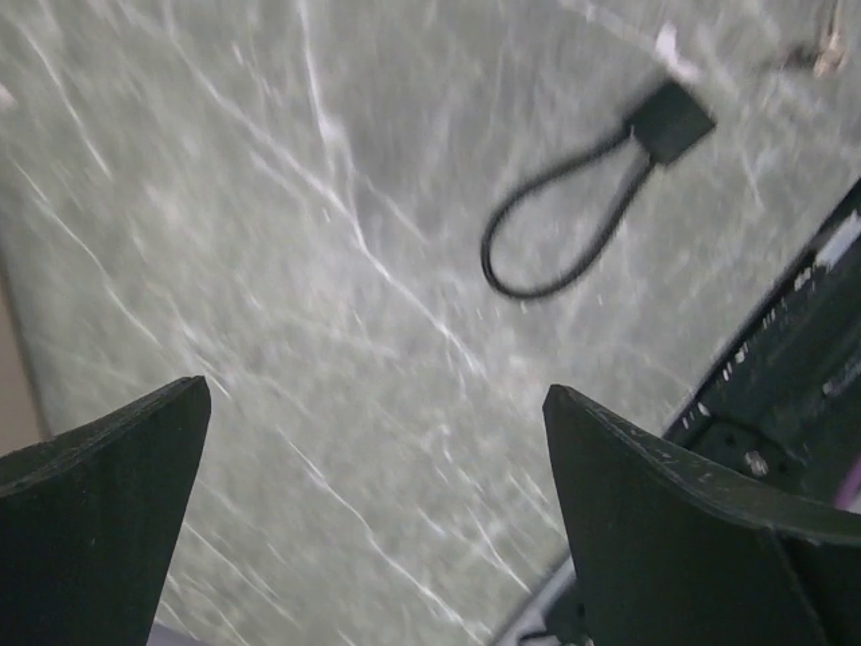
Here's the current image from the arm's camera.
fingertips to the small black block at (669, 121) along approach axis: 18.0 cm
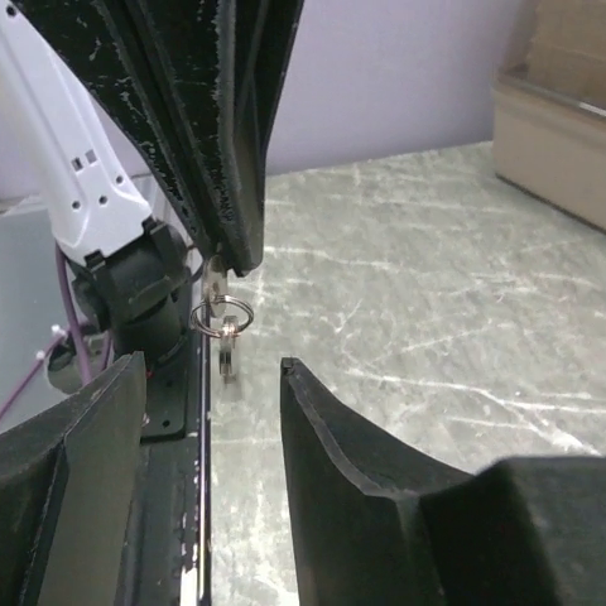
fingertips to the small key at (230, 375) along approach axis: 17.3 cm
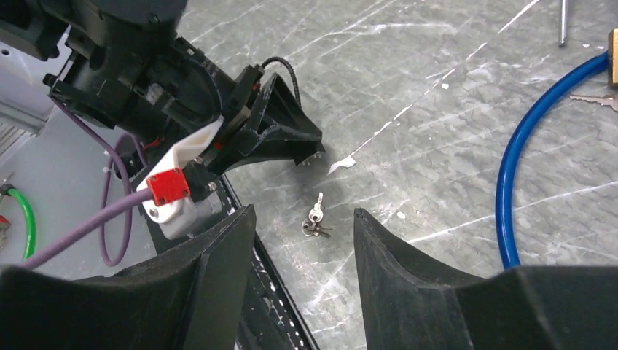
fingertips to the key at (599, 100) along approach axis: 13.8 cm
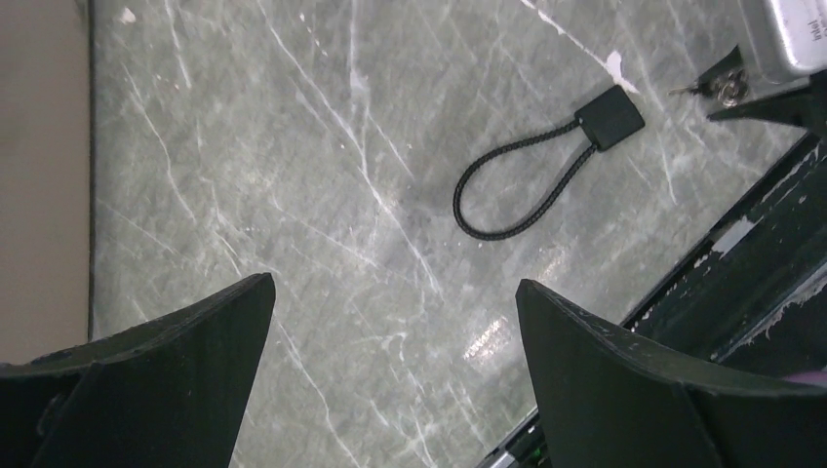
fingertips to the small black block at (610, 117) along approach axis: 15.3 cm
